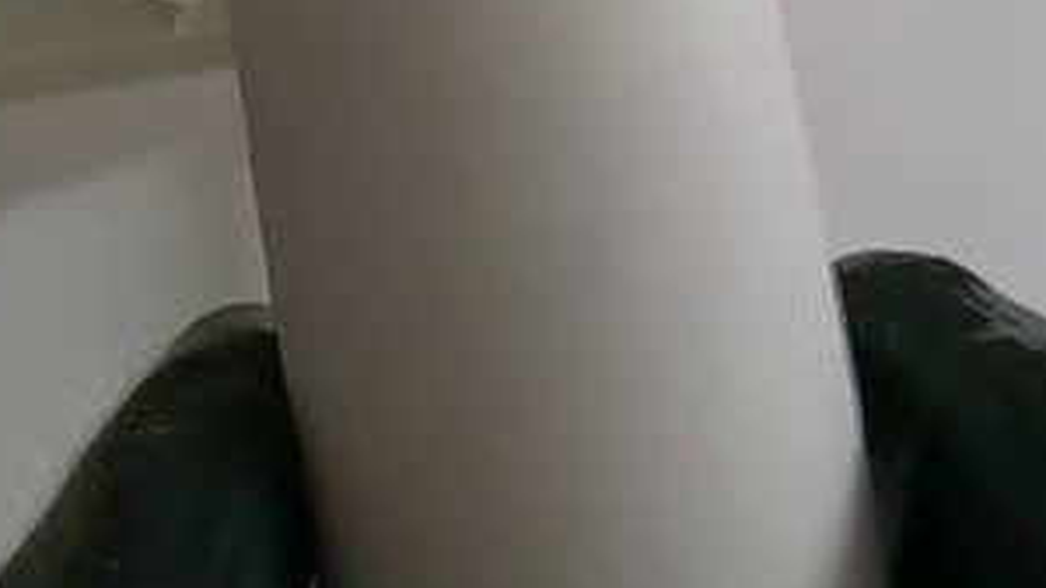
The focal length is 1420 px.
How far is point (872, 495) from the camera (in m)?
0.07
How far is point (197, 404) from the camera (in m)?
0.08
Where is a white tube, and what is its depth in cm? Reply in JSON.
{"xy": [543, 225], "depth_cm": 7.1}
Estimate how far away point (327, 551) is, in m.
0.08
